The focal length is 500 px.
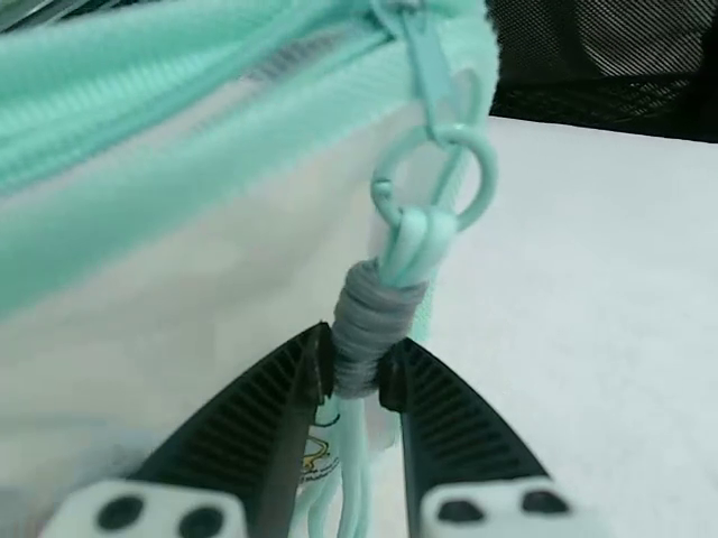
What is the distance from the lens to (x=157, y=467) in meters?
0.086

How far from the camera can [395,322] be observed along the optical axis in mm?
124

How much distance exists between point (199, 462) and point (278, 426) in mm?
17

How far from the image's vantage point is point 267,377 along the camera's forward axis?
0.114 metres

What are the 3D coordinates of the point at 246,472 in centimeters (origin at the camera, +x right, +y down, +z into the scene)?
(-2.2, 3.6, 8.9)

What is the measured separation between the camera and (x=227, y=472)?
3.47 inches

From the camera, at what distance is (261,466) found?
9.1 centimetres

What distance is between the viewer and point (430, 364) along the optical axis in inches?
4.74

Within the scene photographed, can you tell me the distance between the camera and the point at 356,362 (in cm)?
13.1

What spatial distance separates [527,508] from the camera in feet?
0.244

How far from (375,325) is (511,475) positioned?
5.0cm

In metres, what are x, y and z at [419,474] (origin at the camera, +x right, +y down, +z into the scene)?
(0.008, 0.035, 0.087)

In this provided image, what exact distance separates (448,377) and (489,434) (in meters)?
0.022

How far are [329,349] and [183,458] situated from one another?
0.162 feet

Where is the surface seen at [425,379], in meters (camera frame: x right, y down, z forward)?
(0.012, 0.025, 0.114)

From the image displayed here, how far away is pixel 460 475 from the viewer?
85mm
